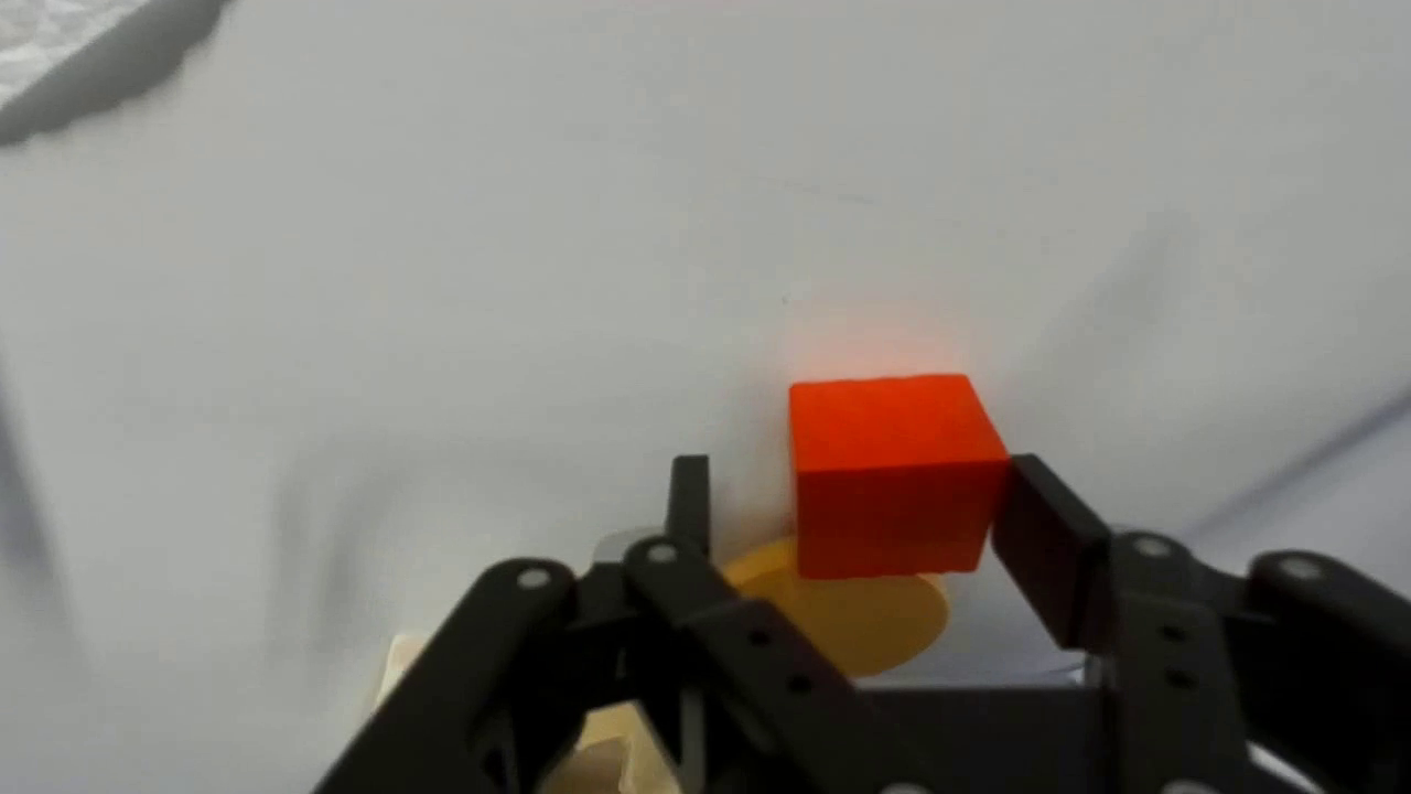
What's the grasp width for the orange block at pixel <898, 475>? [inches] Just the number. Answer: 1.6
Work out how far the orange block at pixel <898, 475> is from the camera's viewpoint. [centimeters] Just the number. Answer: 15.5
